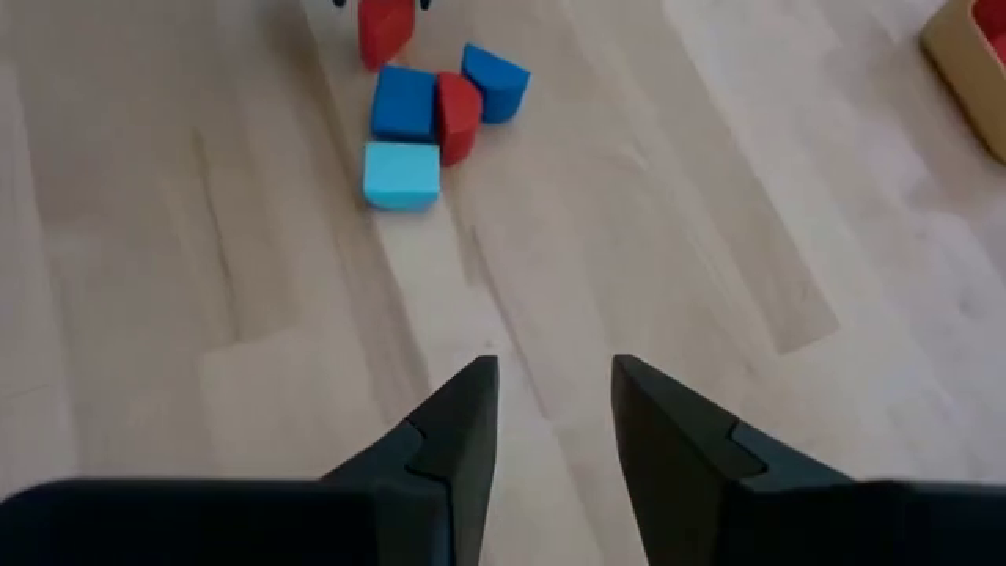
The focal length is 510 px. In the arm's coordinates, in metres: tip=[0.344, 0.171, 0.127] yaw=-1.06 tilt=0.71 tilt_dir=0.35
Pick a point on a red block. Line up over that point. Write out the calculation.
Red block: pixel (459, 96)
Going straight down, the gripper lands at: (486, 422)
Offset right in the image ≈ -0.019 m
Offset up in the image ≈ 0.158 m
Image right, in the arm's axes = (cos(yaw), sin(yaw)) = (cos(-1.06), sin(-1.06)) = (0.489, -0.872)
Image up, in the arm's axes = (-sin(yaw), cos(yaw)) = (0.872, 0.489)
Move = offset right × image right + offset up × image up = -0.019 × (0.489, -0.872) + 0.158 × (0.872, 0.489) = (0.128, 0.094) m
New position = tip + move = (0.344, 0.171) + (0.128, 0.094) = (0.472, 0.265) m
Distance to move = √(0.128² + 0.094²) = 0.159 m
Lined up before the move (within 0.02 m)? 0.159 ≥ 0.02, so no
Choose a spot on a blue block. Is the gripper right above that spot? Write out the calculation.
Blue block: pixel (500, 79)
Going straight down, the gripper lands at: (486, 422)
Offset right in the image ≈ 0.002 m
Offset up in the image ≈ 0.173 m
Image right, in the arm's axes = (cos(yaw), sin(yaw)) = (cos(-1.06), sin(-1.06)) = (0.489, -0.872)
Image up, in the arm's axes = (-sin(yaw), cos(yaw)) = (0.872, 0.489)
Move = offset right × image right + offset up × image up = 0.002 × (0.489, -0.872) + 0.173 × (0.872, 0.489) = (0.152, 0.083) m
New position = tip + move = (0.344, 0.171) + (0.152, 0.083) = (0.496, 0.254) m
Distance to move = √(0.152² + 0.083²) = 0.173 m
Lined up (within 0.02 m)? 0.173 ≥ 0.02, so no
